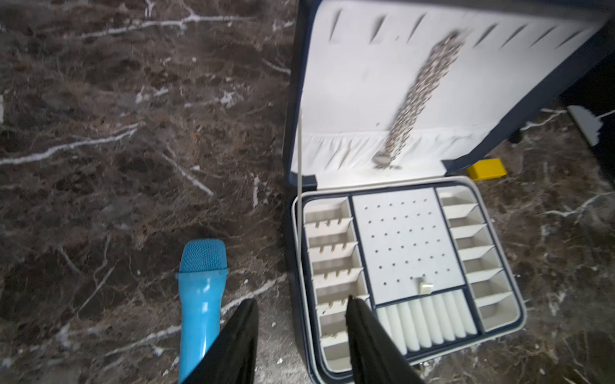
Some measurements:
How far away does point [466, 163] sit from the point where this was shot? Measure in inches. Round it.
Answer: 11
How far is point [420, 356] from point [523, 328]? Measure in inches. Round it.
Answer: 9
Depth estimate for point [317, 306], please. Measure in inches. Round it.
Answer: 8
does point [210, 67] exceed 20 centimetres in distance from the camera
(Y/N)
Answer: Y
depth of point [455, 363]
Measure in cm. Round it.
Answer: 26
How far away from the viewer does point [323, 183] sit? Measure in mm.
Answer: 234
